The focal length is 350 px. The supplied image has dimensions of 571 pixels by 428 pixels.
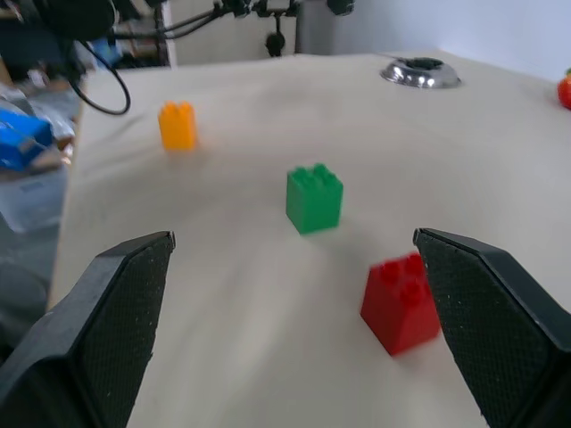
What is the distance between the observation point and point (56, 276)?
0.236 metres

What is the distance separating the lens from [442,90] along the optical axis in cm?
63.5

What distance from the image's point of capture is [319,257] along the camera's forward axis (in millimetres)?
258

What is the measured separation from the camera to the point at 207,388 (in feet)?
0.576

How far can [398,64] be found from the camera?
2.086 ft

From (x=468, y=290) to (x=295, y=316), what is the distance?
0.147 metres

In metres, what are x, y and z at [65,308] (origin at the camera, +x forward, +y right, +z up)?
(0.063, -0.039, -0.017)

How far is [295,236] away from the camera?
276 mm

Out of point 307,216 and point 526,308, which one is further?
point 307,216

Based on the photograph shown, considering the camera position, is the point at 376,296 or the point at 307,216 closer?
the point at 376,296

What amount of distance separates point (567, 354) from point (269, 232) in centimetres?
23.3

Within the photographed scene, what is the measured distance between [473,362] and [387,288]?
0.311 ft

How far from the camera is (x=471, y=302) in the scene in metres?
0.075

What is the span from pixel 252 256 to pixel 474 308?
194 millimetres

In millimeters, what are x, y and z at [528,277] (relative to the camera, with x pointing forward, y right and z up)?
(69, 49, -13)

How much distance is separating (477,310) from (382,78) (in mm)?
709

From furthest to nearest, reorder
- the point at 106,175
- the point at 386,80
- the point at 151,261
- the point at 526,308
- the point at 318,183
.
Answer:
the point at 386,80
the point at 106,175
the point at 318,183
the point at 151,261
the point at 526,308

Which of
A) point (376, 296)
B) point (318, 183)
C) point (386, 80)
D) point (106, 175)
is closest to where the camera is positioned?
point (376, 296)

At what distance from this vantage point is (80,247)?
26.6 centimetres

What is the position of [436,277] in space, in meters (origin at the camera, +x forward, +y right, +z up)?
(0.093, 0.042, -0.017)

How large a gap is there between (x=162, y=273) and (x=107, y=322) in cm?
3.3

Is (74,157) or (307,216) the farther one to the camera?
(74,157)

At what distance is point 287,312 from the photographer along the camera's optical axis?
8.46 inches
